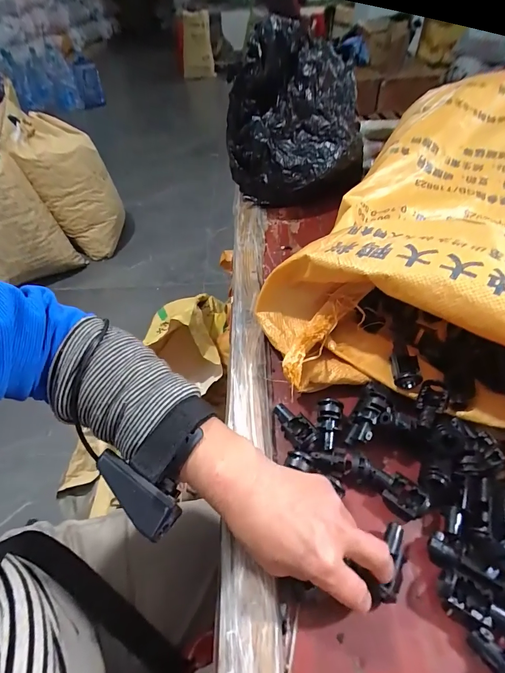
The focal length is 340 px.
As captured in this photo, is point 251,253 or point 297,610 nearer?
point 297,610

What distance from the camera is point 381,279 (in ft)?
1.04

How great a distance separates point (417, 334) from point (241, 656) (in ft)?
1.17

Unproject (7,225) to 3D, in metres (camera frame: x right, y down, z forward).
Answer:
(-1.044, -0.472, 1.455)

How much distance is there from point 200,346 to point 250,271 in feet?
1.06

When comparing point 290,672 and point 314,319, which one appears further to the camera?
point 314,319

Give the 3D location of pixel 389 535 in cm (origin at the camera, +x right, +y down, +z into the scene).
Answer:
(11.0, 16.1, 27.5)

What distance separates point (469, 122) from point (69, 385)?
27.54 inches

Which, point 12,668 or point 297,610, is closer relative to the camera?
point 12,668

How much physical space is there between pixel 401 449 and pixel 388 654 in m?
0.16

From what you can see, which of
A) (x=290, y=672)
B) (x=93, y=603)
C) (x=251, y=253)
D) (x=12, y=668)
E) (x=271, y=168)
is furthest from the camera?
(x=271, y=168)

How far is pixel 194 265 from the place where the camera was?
1670mm

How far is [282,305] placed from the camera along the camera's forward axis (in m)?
0.43

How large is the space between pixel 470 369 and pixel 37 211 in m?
1.89

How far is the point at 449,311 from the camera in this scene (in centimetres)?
29.1

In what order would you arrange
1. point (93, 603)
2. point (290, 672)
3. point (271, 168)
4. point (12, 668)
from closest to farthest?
point (12, 668)
point (290, 672)
point (93, 603)
point (271, 168)

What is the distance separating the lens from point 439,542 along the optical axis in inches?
10.69

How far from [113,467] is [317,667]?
0.650 feet

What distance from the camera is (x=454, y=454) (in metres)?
0.31

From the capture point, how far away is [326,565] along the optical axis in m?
0.21

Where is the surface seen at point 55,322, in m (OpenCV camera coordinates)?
(-0.143, -0.010, 0.248)

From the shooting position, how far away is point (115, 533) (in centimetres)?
37.7

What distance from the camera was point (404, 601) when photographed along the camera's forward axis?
0.26m
